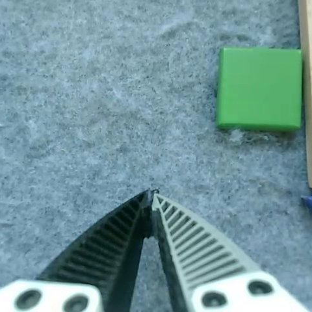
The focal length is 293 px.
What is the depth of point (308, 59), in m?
0.125
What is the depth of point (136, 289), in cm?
12.9
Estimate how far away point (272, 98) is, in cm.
12.3
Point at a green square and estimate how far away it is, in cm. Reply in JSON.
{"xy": [259, 88], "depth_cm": 12.4}
